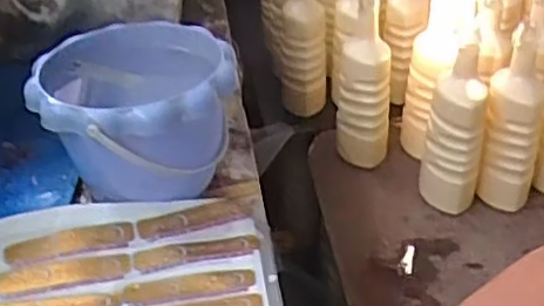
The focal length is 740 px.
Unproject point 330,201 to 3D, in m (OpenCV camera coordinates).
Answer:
(0.081, 0.067, 1.031)

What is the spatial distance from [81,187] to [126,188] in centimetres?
7.1

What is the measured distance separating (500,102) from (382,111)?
0.175 meters

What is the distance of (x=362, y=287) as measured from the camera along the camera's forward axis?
0.883 m

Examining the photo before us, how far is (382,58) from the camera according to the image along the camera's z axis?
104.2cm

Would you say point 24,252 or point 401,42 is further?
point 401,42

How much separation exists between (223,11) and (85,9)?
0.620 ft

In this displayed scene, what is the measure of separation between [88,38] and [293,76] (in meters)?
0.664

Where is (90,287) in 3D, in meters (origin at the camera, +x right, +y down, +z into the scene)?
(-0.128, 0.095, 0.530)

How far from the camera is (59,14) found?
2.576 feet

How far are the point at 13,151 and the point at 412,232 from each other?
546 millimetres

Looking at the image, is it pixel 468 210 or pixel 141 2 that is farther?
pixel 468 210

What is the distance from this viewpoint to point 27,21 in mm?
796

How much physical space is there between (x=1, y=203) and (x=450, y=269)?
54.4 centimetres

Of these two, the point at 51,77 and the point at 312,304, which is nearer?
the point at 51,77

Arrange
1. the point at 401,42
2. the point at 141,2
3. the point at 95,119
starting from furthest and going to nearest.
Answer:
the point at 401,42, the point at 141,2, the point at 95,119

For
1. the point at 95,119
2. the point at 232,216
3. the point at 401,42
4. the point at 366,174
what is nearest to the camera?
the point at 95,119

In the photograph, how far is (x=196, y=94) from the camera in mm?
523

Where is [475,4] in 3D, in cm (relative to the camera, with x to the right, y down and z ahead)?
(38.2, -28.0, 138.0)

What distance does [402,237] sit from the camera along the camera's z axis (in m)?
1.002

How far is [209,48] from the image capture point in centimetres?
59.5

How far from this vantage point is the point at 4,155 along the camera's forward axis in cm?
67.1

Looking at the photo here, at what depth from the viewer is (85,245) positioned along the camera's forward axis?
0.554m
